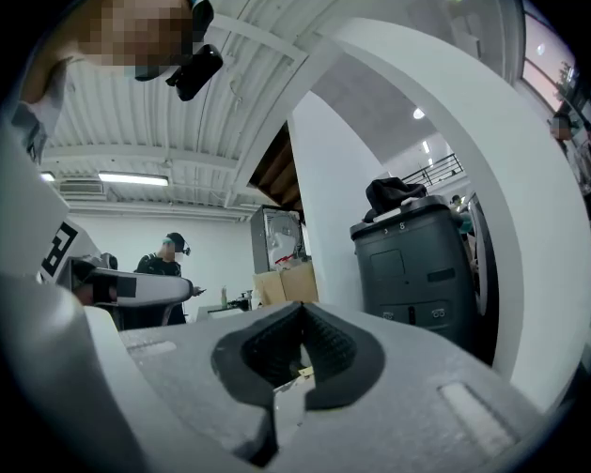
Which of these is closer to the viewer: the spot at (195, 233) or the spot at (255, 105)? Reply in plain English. In the depth comparison of the spot at (195, 233) and the spot at (255, 105), the closer one is the spot at (255, 105).
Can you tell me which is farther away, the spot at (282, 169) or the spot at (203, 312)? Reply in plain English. Comparing the spot at (282, 169) with the spot at (203, 312), the object at greater depth is the spot at (282, 169).
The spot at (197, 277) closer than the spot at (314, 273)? no
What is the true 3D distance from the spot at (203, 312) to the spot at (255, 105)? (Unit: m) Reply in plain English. The 3D distance between the spot at (203, 312) and the spot at (255, 105) comes to 2.22 meters.
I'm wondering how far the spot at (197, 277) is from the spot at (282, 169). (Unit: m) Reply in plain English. Between the spot at (282, 169) and the spot at (197, 277), the distance is 2.60 meters.
